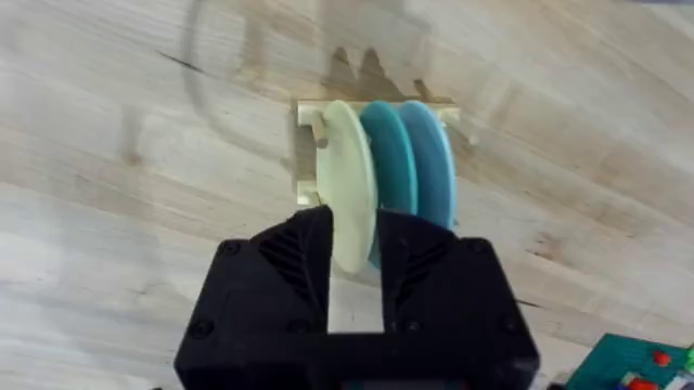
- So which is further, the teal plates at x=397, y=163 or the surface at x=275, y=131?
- The surface at x=275, y=131 lies farther out.
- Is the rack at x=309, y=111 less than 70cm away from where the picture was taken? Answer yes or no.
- yes
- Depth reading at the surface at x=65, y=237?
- It's 32.2cm away.
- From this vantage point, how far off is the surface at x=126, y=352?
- It's roughly 38.5cm from the lens.
